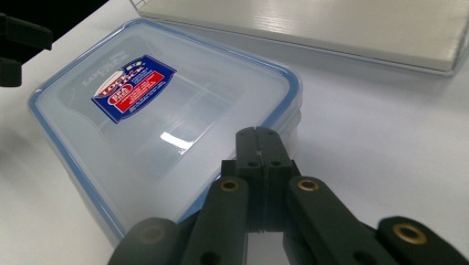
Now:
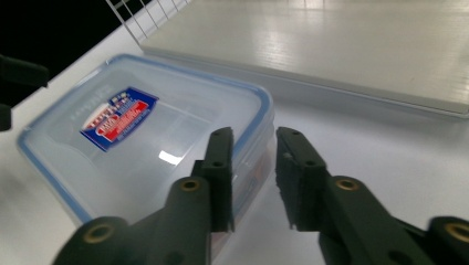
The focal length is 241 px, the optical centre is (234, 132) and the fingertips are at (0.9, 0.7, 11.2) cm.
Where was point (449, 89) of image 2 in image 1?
[435, 48]
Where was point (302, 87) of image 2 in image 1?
[298, 50]
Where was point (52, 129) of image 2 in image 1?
[63, 93]
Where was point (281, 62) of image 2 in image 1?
[278, 25]
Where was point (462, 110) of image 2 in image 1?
[446, 68]
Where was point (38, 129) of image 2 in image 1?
[49, 91]
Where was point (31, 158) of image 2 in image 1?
[40, 120]
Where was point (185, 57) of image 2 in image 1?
[184, 23]
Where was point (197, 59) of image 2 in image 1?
[196, 24]
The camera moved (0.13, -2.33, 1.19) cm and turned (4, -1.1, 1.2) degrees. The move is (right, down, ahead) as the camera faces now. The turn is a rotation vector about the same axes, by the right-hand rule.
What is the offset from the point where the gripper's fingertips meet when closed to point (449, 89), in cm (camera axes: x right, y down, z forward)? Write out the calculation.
Match in image 1: (435, 48)
Lens distortion: small
With the camera's turn undone = (435, 48) rotated by (-4, 1.1, -1.2) degrees = (437, 61)
Disparity in y = 61 - 89 = -28 px
Pixels from centre = 61 - 132 = -71 px
Depth = (focal length × move down - pixels from centre × move ahead) / disparity = (241 × (-2.33) - (-71) × 1.19) / (-28) = (-561.53 - (-84.49)) / (-28) = -477.04 / (-28) = 17.0 cm
Right of the camera ≈ 15.3 cm
Down from the camera ≈ -3.0 cm
Offset = (right, down, depth) - fingertips = (15.3, -3.0, 17.0) - (0.9, 0.7, 11.2) = (14.4, -3.7, 5.8) cm
Would closing now pinch that exact spot? no
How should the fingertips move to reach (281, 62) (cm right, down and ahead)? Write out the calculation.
Match in image 1: (278, 25)
Lens distortion: small
With the camera's turn undone = (278, 25) rotated by (-4, 1.1, -1.2) degrees = (279, 43)
Disparity in y = 43 - 62 = -19 px
Pixels from centre = 43 - 132 = -89 px
Depth = (focal length × move down - pixels from centre × move ahead) / disparity = (241 × (-2.33) - (-89) × 1.19) / (-19) = (-561.53 - (-105.91)) / (-19) = -455.62 / (-19) = 24.0 cm
Right of the camera = (x - centre x) × depth / focal length = (281 - 234) × 24.0 / 241 = 4.7 cm
Down from the camera = (y - centre y) × depth / focal length = (62 - 132) × 24.0 / 241 = -7.0 cm
Offset = (right, down, depth) - fingertips = (4.7, -7.0, 24.0) - (0.9, 0.7, 11.2) = (3.8, -7.7, 12.8) cm
Would closing now pinch that exact spot? no
